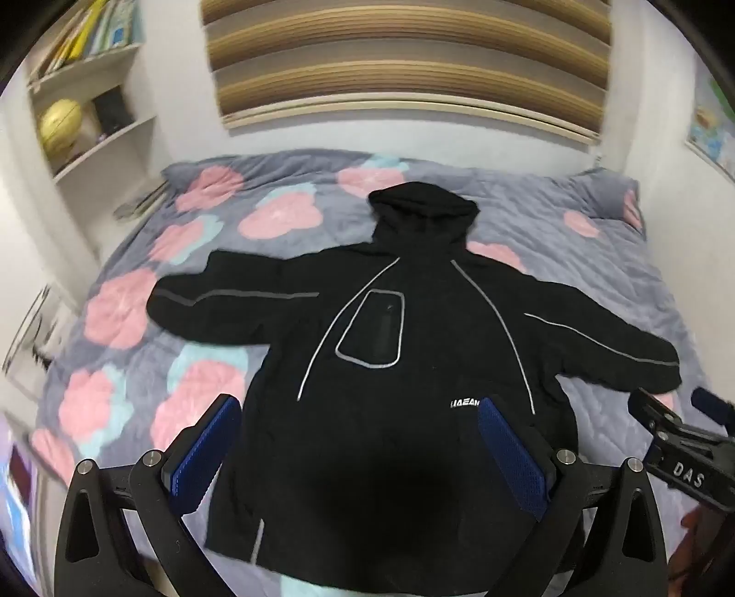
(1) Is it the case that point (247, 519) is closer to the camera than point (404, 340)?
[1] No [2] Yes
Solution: 2
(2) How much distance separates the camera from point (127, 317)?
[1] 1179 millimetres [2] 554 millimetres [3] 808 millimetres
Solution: 2
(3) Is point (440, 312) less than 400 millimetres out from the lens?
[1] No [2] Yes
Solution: 1
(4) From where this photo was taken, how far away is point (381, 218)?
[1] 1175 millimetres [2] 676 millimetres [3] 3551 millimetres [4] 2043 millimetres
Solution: 2
